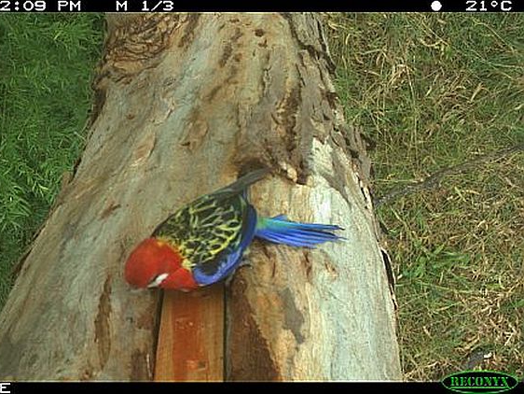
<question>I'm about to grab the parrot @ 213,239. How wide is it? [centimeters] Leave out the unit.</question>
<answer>10</answer>
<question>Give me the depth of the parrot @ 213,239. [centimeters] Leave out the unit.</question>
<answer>146</answer>
